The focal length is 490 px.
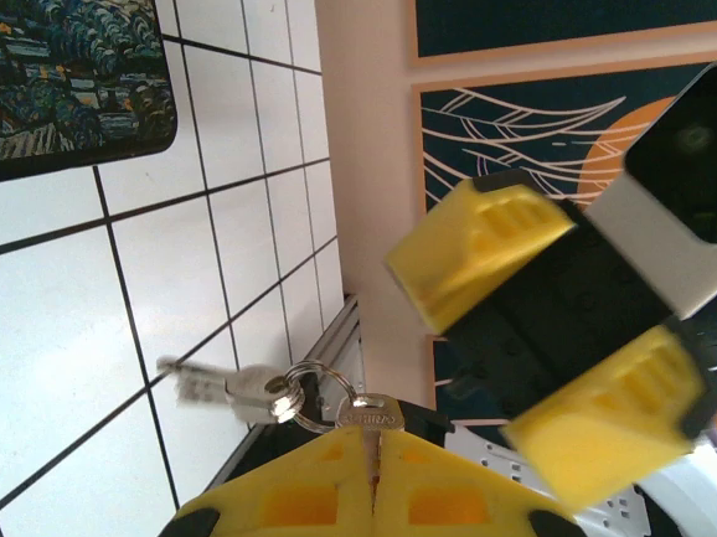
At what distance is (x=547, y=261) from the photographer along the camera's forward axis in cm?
16.5

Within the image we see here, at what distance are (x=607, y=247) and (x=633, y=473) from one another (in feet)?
0.246

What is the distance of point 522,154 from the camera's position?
0.633 metres

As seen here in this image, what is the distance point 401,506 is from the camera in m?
0.065

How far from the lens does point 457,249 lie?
0.122m

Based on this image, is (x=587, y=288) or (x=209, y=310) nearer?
(x=587, y=288)

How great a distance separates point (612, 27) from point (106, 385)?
2.089 feet

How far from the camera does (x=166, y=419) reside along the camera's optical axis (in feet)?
0.996

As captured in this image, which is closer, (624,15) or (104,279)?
(104,279)

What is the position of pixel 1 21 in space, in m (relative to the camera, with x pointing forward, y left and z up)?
(0.116, 0.084, 0.058)

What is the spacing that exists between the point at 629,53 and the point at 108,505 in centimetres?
67.2

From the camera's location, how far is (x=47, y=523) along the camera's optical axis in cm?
22.0

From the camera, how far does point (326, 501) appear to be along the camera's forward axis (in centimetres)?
6.8

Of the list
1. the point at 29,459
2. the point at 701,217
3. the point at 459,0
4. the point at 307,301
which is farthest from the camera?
the point at 459,0

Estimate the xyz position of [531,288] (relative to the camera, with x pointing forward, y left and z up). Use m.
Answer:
(0.166, -0.059, -0.007)

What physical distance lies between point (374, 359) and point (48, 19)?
26.59 inches

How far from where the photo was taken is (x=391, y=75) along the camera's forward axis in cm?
63.9

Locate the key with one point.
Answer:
[366, 414]
